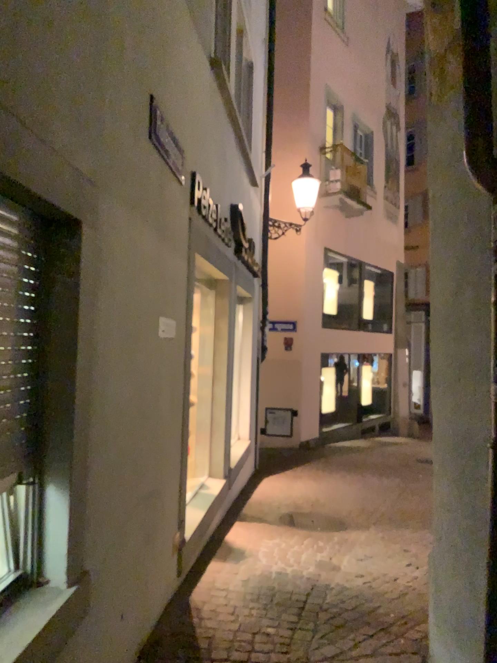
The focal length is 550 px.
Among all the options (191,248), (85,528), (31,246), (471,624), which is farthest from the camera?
(191,248)

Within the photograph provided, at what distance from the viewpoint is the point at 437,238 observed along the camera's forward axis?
7.97 feet

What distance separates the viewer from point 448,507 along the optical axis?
226 centimetres

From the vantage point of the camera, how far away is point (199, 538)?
4086 millimetres

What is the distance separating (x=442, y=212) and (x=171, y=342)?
1.58m

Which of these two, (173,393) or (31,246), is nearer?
(31,246)

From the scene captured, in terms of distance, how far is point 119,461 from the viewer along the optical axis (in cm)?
230

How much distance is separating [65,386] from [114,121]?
100cm

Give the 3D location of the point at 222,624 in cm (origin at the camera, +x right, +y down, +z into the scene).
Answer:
(-13, 163, 301)

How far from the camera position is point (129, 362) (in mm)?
2404

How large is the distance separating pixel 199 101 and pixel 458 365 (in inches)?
102

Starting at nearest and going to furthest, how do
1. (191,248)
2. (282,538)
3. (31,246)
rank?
(31,246) < (191,248) < (282,538)

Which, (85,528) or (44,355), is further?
(85,528)

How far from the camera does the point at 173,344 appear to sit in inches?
126

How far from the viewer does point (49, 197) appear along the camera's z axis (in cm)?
155

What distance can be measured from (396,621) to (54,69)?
3.11m

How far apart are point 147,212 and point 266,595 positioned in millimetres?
2405

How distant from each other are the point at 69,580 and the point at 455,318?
1.75 meters

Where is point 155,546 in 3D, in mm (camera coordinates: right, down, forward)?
(-471, 1136, 2836)

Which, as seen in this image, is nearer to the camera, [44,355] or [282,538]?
[44,355]

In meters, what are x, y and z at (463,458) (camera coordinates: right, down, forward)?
(0.89, 0.55, 2.29)

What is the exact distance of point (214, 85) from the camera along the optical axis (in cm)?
428

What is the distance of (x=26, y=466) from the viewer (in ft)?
5.30
